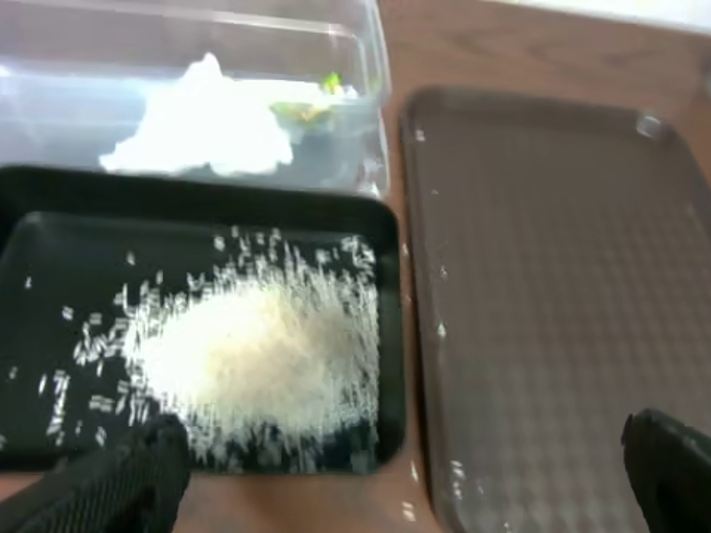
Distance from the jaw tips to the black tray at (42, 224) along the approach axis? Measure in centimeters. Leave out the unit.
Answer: 23.4
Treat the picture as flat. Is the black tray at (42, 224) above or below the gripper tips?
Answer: above
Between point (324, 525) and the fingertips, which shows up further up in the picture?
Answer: the fingertips
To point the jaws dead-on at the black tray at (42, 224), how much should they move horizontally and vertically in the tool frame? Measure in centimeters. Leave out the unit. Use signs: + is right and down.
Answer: [-24.7, 4.5]
